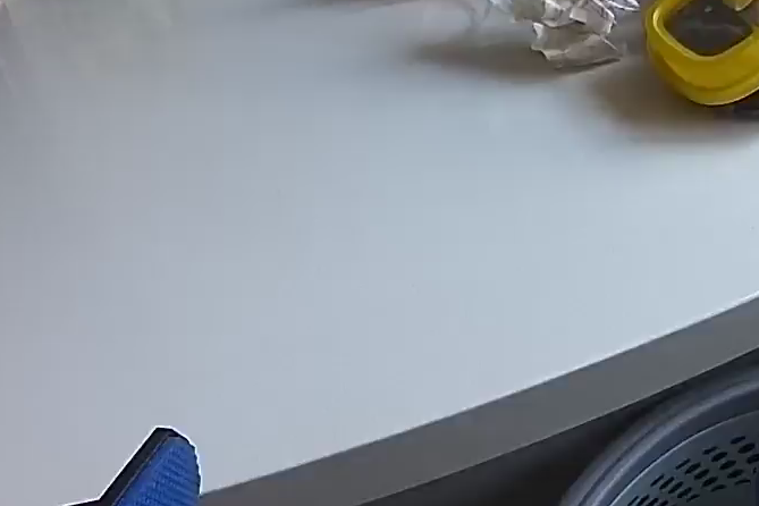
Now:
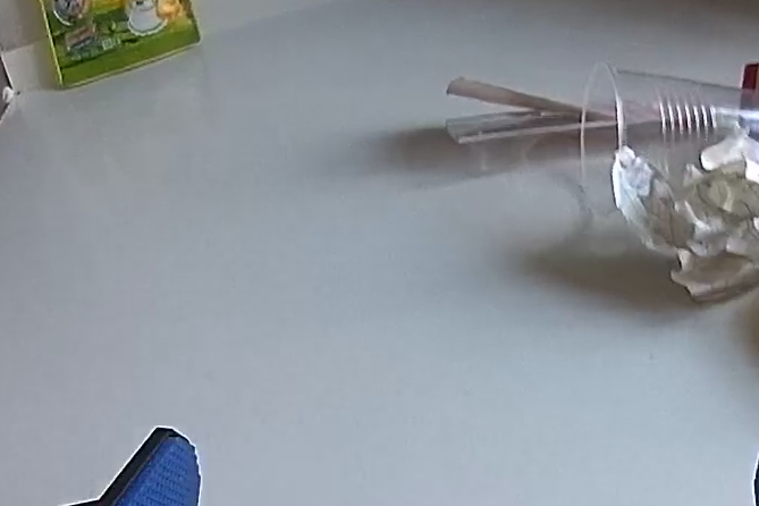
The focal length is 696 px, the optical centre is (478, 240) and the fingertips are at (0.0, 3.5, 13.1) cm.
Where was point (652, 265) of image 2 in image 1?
[524, 48]
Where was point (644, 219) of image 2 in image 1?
[510, 6]
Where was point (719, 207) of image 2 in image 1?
out of view
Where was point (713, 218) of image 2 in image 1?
[563, 0]
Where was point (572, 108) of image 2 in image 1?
out of view
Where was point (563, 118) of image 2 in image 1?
out of view
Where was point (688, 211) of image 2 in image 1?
out of view
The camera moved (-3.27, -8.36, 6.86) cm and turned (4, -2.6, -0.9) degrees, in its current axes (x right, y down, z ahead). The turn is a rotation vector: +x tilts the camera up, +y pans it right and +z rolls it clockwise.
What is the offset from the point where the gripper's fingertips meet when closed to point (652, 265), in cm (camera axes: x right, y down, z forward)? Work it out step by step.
Match in image 1: (524, 48)
Lens distortion: small
Without the rotation = (524, 48) rotated by (-4, 2.6, 0.9) degrees = (557, 100)
Disparity in y = 100 − 265 = -165 px
Pixels from centre = 100 − 240 = -140 px
Depth = (focal length × move down − pixels from centre × move ahead) ÷ disparity = (696 × (-8.36) − (-140) × 6.86) ÷ (-165) = (-5818.56 − (-960.4)) ÷ (-165) = -4858.16 ÷ (-165) = 29.4 cm
Right of the camera ≈ 7.6 cm
Down from the camera ≈ 1.1 cm
From the fingertips = (right, down, depth) − fingertips = (7.6, 1.1, 29.4) − (0.0, 3.5, 13.1) = (7.6, -2.4, 16.3) cm
Between the fingers? no
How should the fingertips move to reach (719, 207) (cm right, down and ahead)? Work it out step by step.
Match in image 1: out of view, so can't triangulate
Estimated depth ≈ 24.9 cm
Right of the camera ≈ 9.0 cm
Down from the camera ≈ -1.3 cm
From the fingertips = (right, down, depth) − fingertips = (9.0, -1.3, 24.9) − (0.0, 3.5, 13.1) = (9.0, -4.8, 11.8) cm
Between the fingers? no
